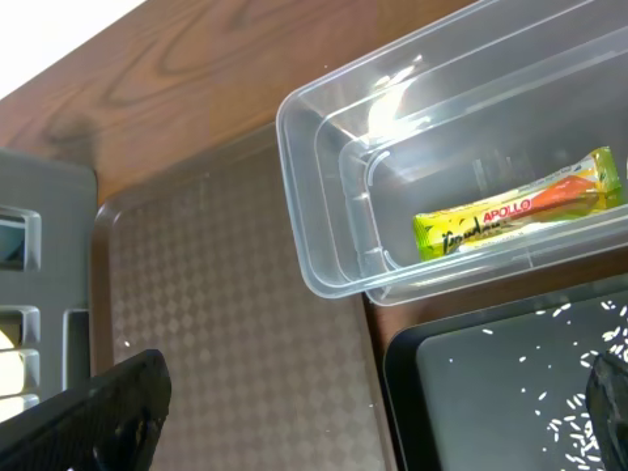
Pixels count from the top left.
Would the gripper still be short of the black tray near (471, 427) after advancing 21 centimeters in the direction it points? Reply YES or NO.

NO

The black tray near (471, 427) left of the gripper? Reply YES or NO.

NO

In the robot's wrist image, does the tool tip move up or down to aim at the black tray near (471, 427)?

Nudge it down.

